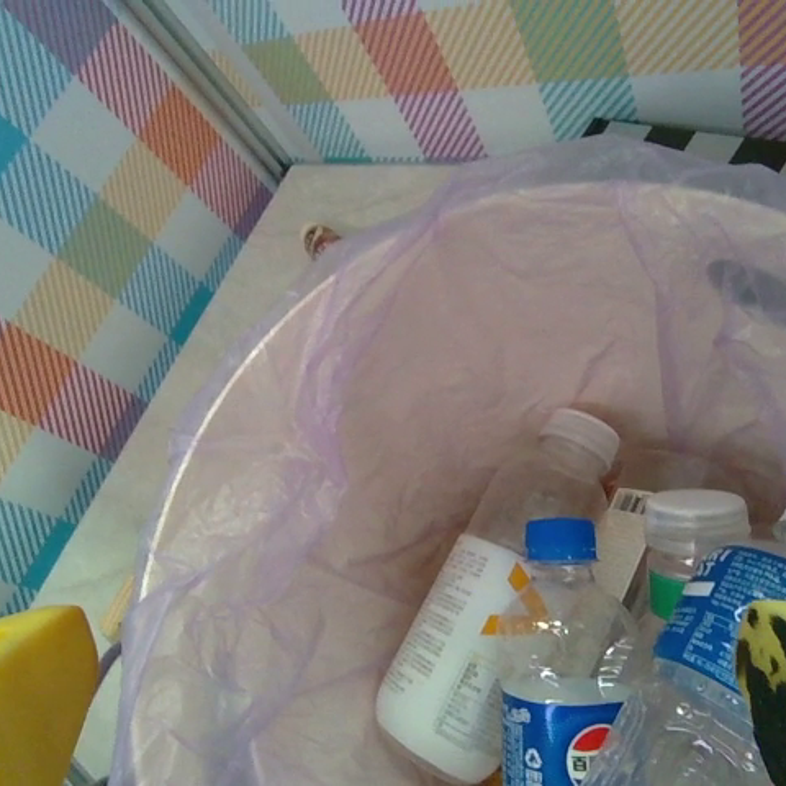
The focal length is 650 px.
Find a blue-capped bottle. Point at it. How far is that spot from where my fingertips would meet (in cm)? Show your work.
Where the fingertips would meet: at (413, 637), depth ~ 9.3 cm
Blue-capped bottle: at (565, 634), depth ~ 26.3 cm
Forward = object depth - fingertip depth = 26.3 - 9.3 = 17.0 cm
Right of the fingertips ~ 6.5 cm
Down from the fingertips ~ 6.3 cm
Straight-line distance = sqrt(forward**2 + right**2 + down**2) = sqrt(17.0**2 + 6.5**2 + 6.3**2) = 19.3 cm
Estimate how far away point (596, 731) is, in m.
0.238
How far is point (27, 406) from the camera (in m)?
0.723
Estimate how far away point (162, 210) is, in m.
0.806
